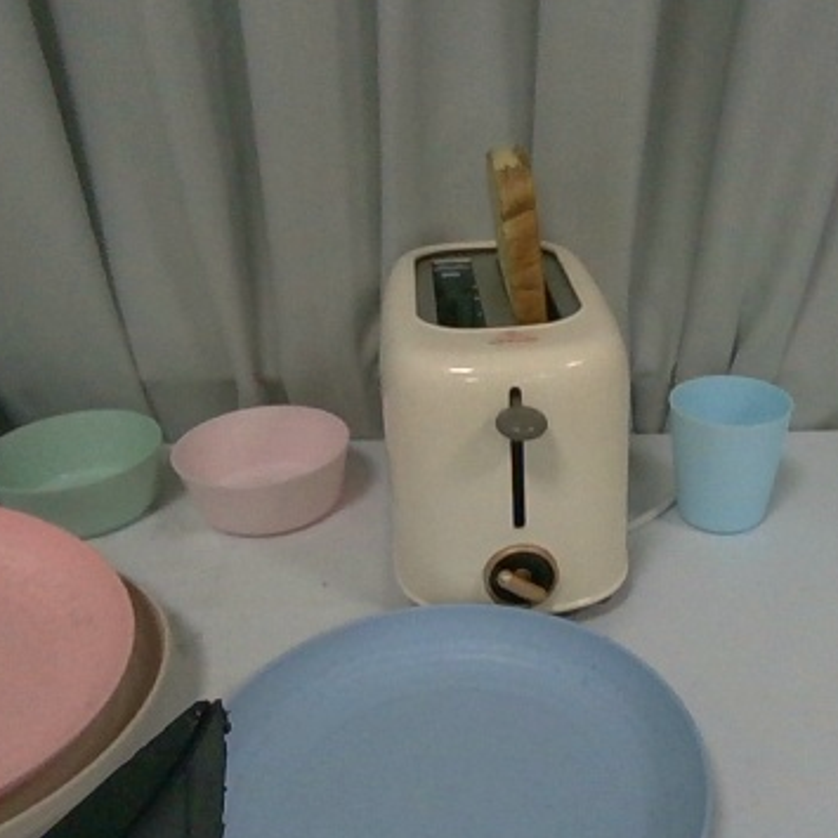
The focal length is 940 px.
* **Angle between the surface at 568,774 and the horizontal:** 3 degrees
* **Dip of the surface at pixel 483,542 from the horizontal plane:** 85 degrees
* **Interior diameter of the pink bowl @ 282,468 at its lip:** 10.7 cm
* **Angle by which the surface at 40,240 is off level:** 84 degrees
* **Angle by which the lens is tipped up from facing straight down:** 64 degrees
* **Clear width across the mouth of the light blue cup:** 6.5 cm
